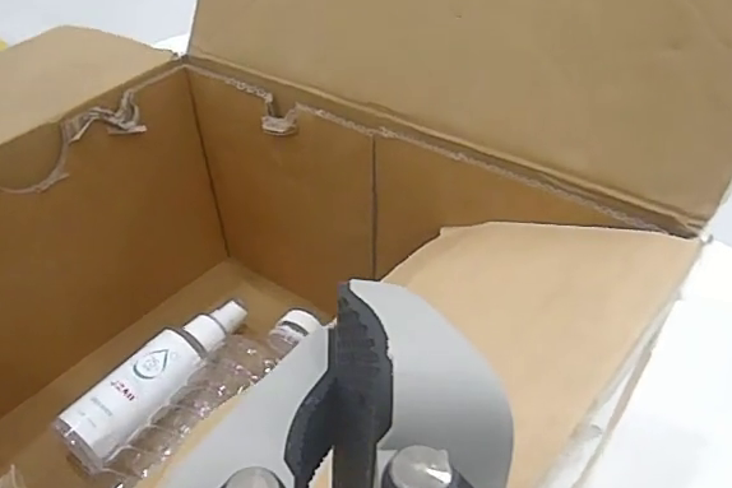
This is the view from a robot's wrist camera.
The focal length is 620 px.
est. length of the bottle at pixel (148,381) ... 13.4 cm.
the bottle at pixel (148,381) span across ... 3.7 cm.
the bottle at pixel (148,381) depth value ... 35.3 cm.
